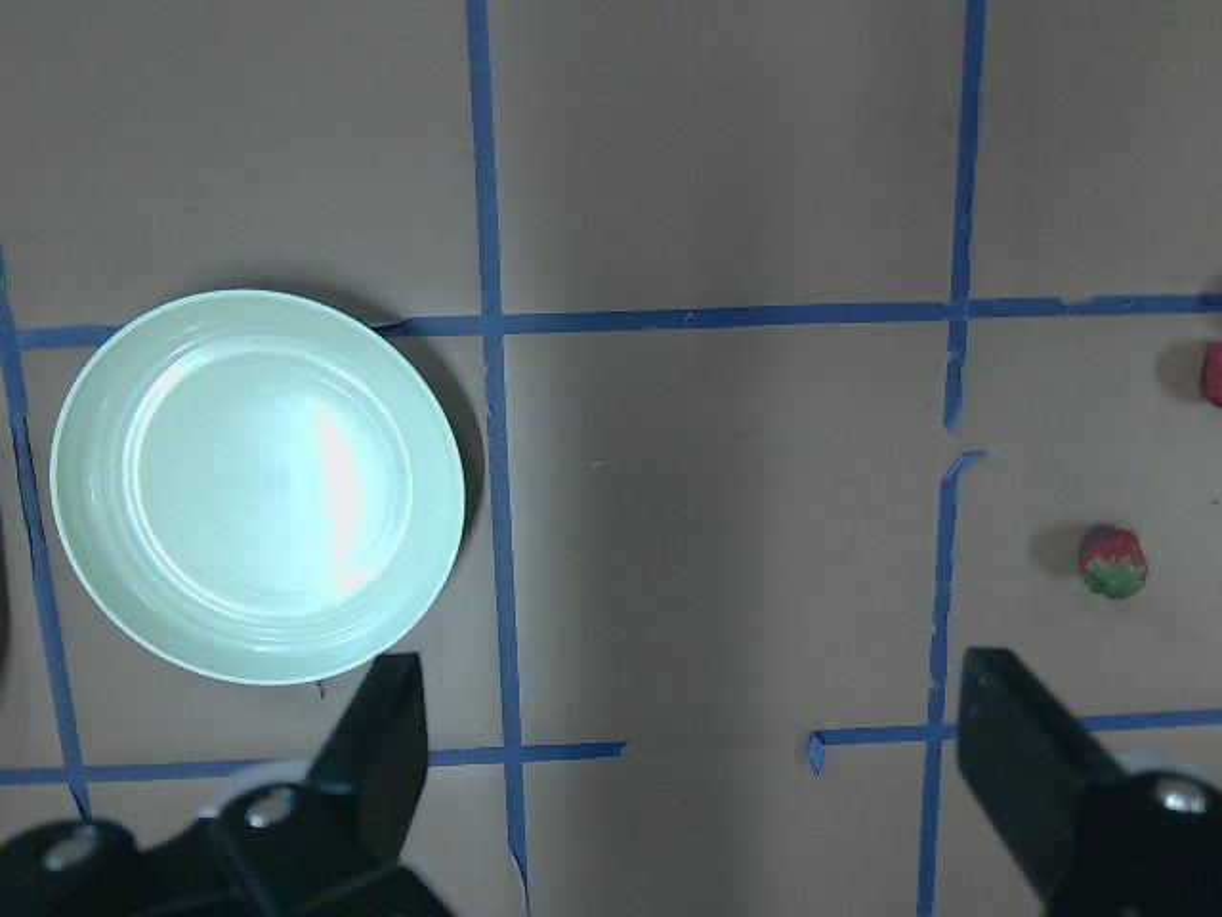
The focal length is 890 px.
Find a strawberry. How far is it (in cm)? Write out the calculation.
Pixel: (1114, 564)
Opposite edges: (1113, 528), (1113, 598)
Size in pixels = 598 - 528 = 70 px
Actual size: about 3.8 cm
Depth = focal length * actual size / size in pixels = 890 * 3.8 / 70 = 48.3 cm
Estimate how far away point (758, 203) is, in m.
0.44
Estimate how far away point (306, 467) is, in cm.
45.3
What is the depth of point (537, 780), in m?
0.50
